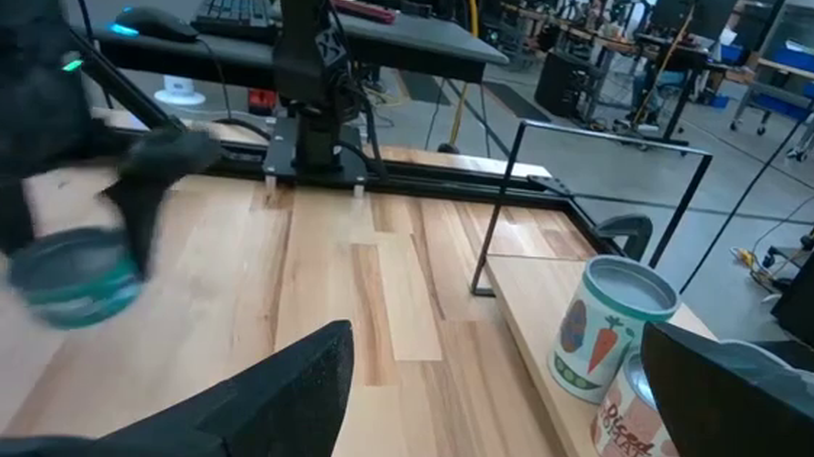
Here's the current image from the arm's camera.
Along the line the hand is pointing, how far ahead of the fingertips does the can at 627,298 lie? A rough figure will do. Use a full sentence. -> The remaining forward travel before the fingers are even with the can at 627,298 is 182 millimetres.
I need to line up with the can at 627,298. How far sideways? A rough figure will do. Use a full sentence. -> The left/right gap between the gripper fingers and the can at 627,298 measures 98 millimetres to the right.
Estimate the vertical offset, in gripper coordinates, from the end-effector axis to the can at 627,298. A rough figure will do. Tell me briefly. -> It's 78 millimetres down in the gripper's frame.
